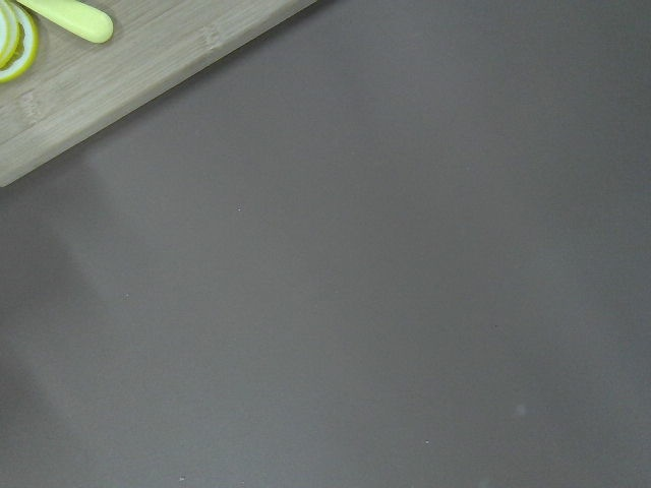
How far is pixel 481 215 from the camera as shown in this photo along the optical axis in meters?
0.364

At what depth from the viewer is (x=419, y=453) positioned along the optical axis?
36.2 cm

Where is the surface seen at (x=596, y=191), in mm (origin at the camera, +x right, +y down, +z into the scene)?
(212, -43, 371)

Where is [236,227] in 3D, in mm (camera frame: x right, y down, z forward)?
(-66, -14, 349)

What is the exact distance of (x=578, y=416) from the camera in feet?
1.221

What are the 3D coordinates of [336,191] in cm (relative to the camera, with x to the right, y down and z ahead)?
(0.8, -4.1, 35.4)

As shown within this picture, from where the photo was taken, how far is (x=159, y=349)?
0.346 meters

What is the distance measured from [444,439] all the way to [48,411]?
0.293 metres

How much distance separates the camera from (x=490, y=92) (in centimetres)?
36.3

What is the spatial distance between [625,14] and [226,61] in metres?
0.314

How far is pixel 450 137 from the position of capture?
14.21 inches

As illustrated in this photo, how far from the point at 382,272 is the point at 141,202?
0.606 feet

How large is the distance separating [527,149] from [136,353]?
331mm

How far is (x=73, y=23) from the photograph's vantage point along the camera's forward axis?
0.314m

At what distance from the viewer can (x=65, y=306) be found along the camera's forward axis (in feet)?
1.116

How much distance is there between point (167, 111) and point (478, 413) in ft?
1.071

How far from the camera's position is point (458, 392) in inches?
14.34

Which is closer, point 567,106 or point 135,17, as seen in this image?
point 135,17

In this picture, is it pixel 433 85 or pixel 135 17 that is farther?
pixel 433 85

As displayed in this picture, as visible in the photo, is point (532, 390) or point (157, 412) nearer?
point (157, 412)

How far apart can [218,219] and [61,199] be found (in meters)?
0.112
